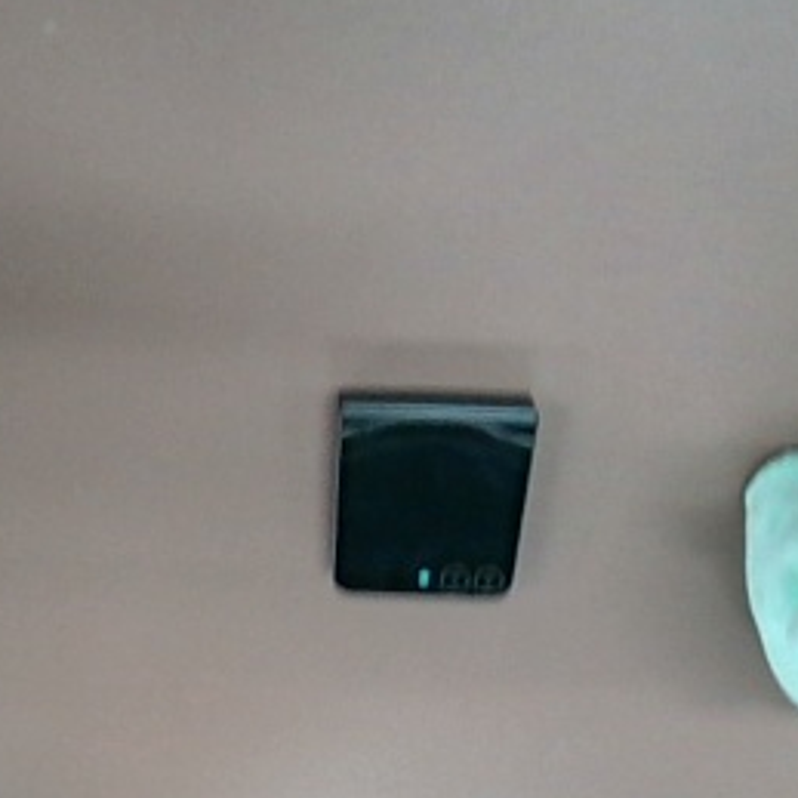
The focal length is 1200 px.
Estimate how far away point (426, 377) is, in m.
0.43
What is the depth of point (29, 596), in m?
0.50
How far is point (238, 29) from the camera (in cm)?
37.2
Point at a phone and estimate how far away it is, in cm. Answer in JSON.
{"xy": [435, 494], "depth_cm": 44.6}
